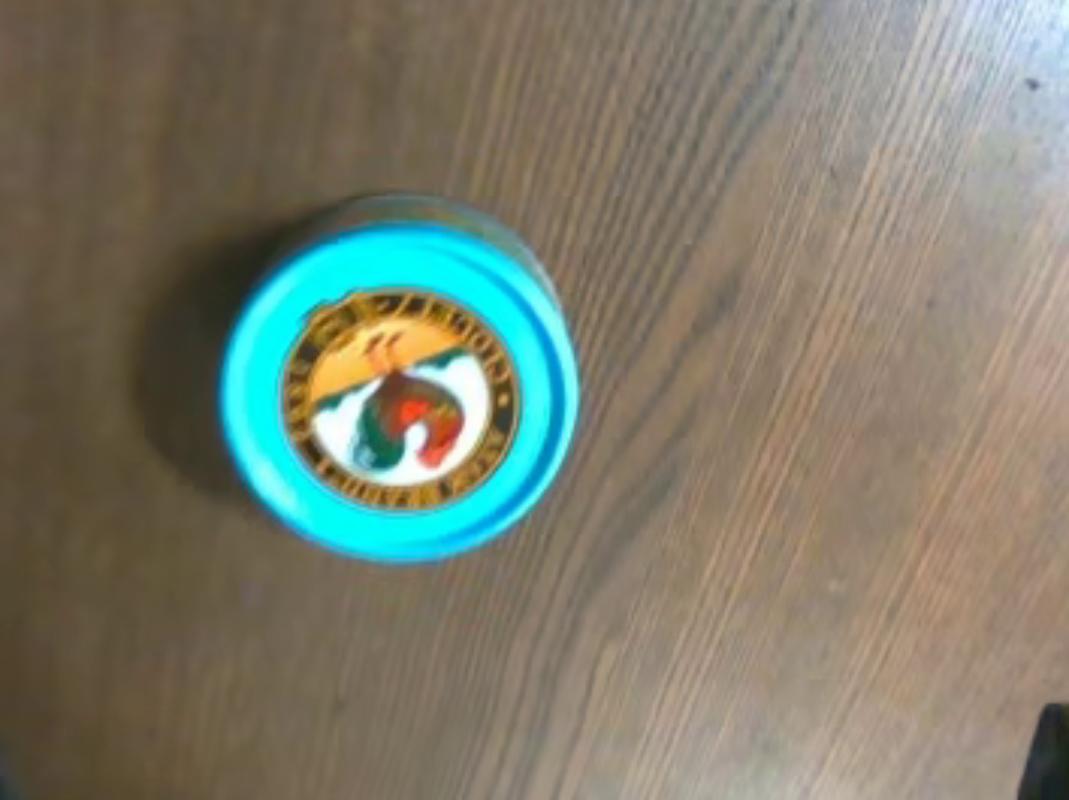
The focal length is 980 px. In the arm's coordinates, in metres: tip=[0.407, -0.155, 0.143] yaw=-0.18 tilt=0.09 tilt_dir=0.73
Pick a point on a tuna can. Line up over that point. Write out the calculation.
Tuna can: at (400, 366)
Going straight down, the gripper lands at: (494, 376)
Offset right in the picture ~ -0.019 m
Offset up in the picture ~ 0.003 m
Picture right, in the arm's axes = (cos(yaw), sin(yaw)) = (cos(-0.18), sin(-0.18)) = (0.984, -0.179)
Picture up, in the arm's axes = (-sin(yaw), cos(yaw)) = (0.179, 0.984)
Move = offset right * picture right + offset up * picture up = -0.019 * (0.984, -0.179) + 0.003 * (0.179, 0.984) = (-0.018, 0.006) m
Goal = tip + move = (0.407, -0.155) + (-0.018, 0.006) = (0.389, -0.149) m
Distance to move = sqrt((-0.018)**2 + 0.006**2) = 0.019 m
Lined up already (within 0.02 m)? 0.019 < 0.02, so yes
